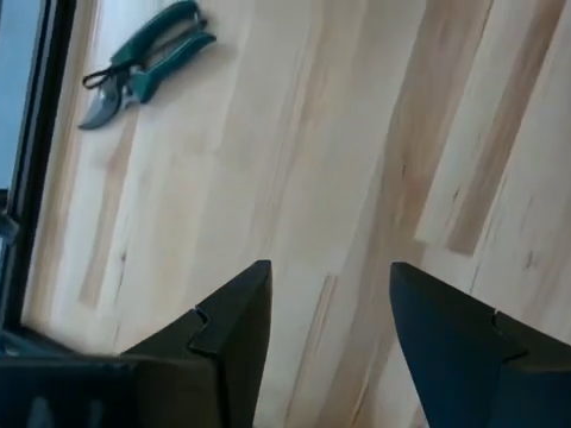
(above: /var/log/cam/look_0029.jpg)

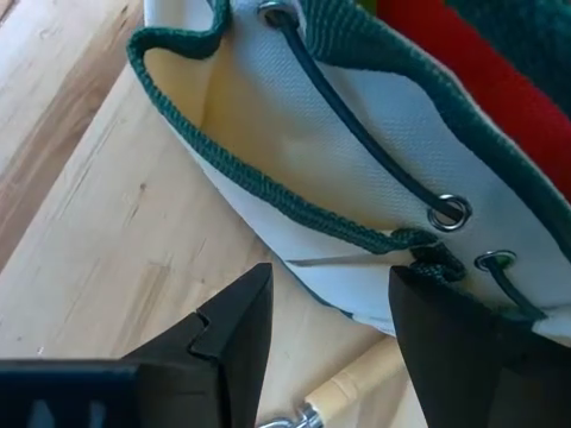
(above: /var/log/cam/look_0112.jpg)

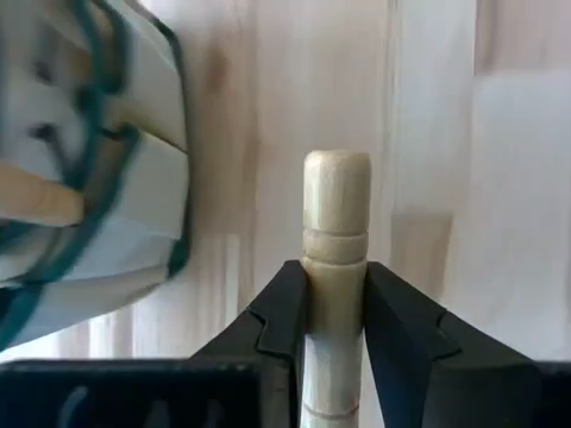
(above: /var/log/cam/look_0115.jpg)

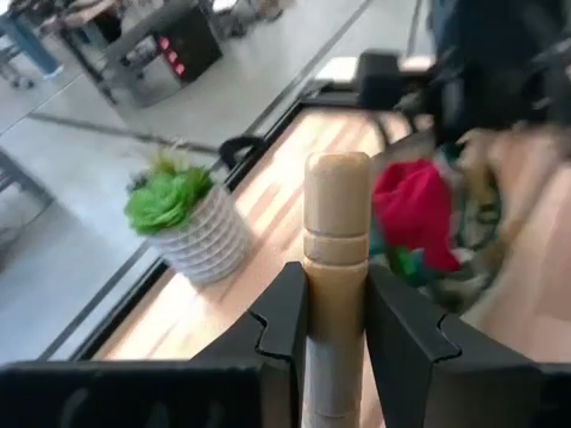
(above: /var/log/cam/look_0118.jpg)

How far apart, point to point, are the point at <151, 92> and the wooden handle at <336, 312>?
approximately 157 inches

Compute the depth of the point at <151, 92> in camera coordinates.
approximately 145 inches

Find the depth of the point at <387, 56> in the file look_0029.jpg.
approximately 12 inches

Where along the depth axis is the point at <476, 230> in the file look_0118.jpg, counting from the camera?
approximately 13 inches

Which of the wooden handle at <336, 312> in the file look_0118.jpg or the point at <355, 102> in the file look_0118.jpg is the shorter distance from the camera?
the wooden handle at <336, 312> in the file look_0118.jpg

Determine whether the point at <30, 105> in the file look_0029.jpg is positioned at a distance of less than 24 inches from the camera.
yes

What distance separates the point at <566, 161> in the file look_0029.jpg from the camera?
approximately 10 inches

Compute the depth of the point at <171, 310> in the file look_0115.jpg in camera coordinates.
approximately 10 inches

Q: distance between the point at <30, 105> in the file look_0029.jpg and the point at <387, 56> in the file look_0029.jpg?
approximately 14 inches

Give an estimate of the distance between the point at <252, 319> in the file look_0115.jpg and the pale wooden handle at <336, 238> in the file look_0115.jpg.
approximately 1 inch

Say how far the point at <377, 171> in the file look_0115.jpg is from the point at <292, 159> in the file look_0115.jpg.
approximately 2 inches

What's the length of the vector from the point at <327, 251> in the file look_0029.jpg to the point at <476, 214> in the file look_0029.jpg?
approximately 5 inches

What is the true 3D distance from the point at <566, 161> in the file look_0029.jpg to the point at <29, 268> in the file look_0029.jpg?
approximately 20 inches

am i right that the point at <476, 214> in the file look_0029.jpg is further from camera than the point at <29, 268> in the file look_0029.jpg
no

